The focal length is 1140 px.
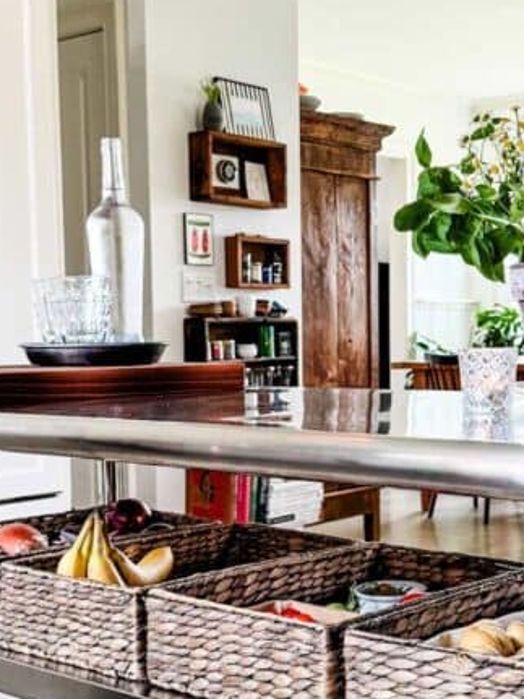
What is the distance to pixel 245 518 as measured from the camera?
4.05 m

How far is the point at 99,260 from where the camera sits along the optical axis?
5.28 feet

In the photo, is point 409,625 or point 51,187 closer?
point 409,625

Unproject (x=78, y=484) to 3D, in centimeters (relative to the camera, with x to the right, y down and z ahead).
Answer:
(-73, 54, 465)

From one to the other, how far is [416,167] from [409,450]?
8225 mm

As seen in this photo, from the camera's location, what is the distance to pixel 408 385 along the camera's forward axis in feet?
23.1

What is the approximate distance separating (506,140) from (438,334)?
8.26 m

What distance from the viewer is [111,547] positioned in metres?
1.55

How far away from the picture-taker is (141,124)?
187 inches

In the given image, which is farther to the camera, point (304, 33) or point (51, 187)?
point (304, 33)

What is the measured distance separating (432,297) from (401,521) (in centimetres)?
342

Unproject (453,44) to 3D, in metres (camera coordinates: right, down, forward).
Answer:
(1.27, -2.01, 7.55)

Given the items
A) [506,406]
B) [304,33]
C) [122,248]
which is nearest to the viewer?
[506,406]

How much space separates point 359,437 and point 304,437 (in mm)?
53

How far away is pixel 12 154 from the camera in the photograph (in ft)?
10.6

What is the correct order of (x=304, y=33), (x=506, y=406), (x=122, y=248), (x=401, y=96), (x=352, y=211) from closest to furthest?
1. (x=506, y=406)
2. (x=122, y=248)
3. (x=352, y=211)
4. (x=304, y=33)
5. (x=401, y=96)

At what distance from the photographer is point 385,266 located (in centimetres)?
822

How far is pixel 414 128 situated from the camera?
30.2ft

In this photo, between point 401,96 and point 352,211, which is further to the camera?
point 401,96

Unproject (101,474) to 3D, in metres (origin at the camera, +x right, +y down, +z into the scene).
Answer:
(-0.30, 0.24, 2.17)

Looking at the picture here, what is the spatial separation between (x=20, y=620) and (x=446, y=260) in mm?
8398

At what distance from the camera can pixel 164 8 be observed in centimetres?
481

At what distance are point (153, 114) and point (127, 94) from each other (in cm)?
13
